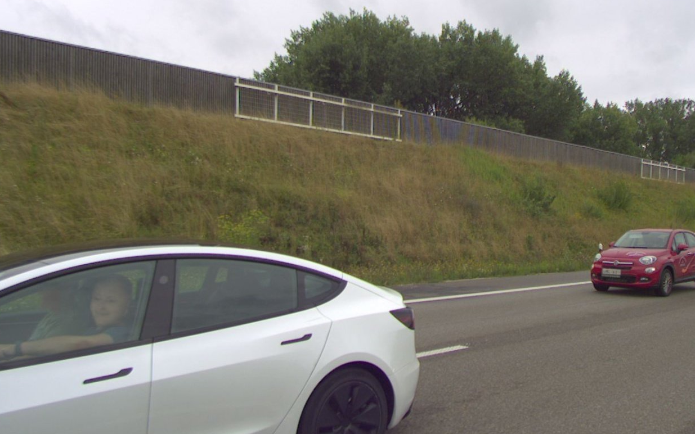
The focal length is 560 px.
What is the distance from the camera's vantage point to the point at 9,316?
3.65 metres

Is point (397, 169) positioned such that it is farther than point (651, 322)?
Yes

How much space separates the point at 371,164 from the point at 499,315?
717 inches

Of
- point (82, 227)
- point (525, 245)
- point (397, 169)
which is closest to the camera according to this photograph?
point (82, 227)

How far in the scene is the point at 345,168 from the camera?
86.1 ft

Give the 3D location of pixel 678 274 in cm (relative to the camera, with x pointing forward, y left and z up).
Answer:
(1448, -891, -147)

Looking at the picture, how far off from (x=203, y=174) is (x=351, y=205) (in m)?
5.98

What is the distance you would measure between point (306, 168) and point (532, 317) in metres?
16.4

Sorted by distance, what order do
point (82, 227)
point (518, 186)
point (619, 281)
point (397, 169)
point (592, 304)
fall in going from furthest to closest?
point (518, 186), point (397, 169), point (82, 227), point (619, 281), point (592, 304)

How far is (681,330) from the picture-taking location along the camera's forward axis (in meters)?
8.07

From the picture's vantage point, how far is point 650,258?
1287 centimetres

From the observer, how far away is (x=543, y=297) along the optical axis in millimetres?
12272

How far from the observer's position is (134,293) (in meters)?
2.80

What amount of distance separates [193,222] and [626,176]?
4037 cm

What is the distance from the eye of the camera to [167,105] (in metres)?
24.8

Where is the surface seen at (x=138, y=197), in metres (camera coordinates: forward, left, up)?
(18.40, 6.68, 0.61)

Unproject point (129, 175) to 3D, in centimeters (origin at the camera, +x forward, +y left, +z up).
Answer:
(1879, 710, 129)

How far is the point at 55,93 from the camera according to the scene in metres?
20.7

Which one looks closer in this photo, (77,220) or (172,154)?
(77,220)

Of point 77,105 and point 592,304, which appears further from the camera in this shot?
point 77,105

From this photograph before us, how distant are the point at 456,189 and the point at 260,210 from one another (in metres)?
12.0

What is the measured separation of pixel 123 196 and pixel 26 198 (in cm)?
268

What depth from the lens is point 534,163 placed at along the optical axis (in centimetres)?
3808
